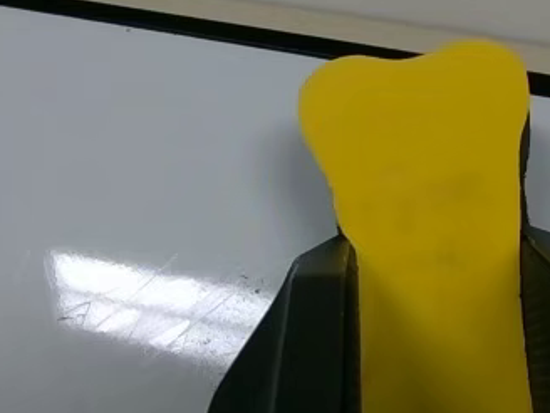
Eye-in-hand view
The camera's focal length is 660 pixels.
Input: I want to know how far the spot at pixel [366, 148] is from the camera.
(A) 18.5 cm (B) 33.7 cm (C) 10.1 cm
Output: C
Input: Does the spot at pixel [123, 215] appear deeper in the image than the spot at pixel [507, 136]?
(A) Yes (B) No
Output: A
Input: Say the depth of the spot at pixel [190, 178].
(A) 8.3 cm (B) 5.0 cm (C) 13.8 cm (D) 22.9 cm
Output: C
Input: Say how far the spot at pixel [455, 182] is from the spot at pixel [366, 148].
(A) 2.9 cm (B) 1.5 cm (C) 5.9 cm
Output: B
Input: Pick the nearer of the spot at pixel [455, 182] and the spot at pixel [198, 219].
(A) the spot at pixel [198, 219] (B) the spot at pixel [455, 182]
Output: B
